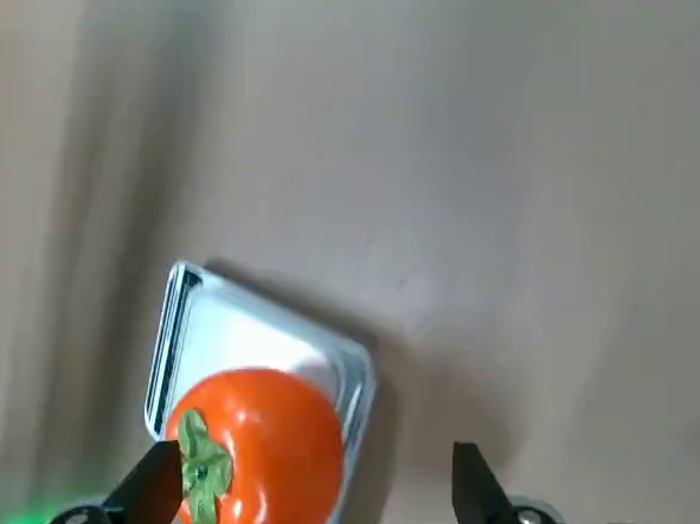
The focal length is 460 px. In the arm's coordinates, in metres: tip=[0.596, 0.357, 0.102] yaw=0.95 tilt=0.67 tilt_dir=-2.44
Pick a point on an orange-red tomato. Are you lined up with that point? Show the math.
Orange-red tomato: pixel (276, 425)
Spot straight below the gripper: (450, 395)
Offset right in the image ≈ -0.040 m
Offset up in the image ≈ -0.003 m
Image right, in the arm's axes = (cos(yaw), sin(yaw)) = (cos(0.95), sin(0.95)) = (0.582, 0.813)
Image up, in the arm's axes = (-sin(yaw), cos(yaw)) = (-0.813, 0.582)
Move = offset right * image right + offset up * image up = -0.040 * (0.582, 0.813) + (-0.003) * (-0.813, 0.582) = (-0.021, -0.034) m
Target = tip + move = (0.596, 0.357) + (-0.021, -0.034) = (0.575, 0.323) m
Distance to move = sqrt((-0.021)^2 + (-0.034)^2) = 0.040 m
Lined up (within 0.02 m)? 0.040 >= 0.02, so no
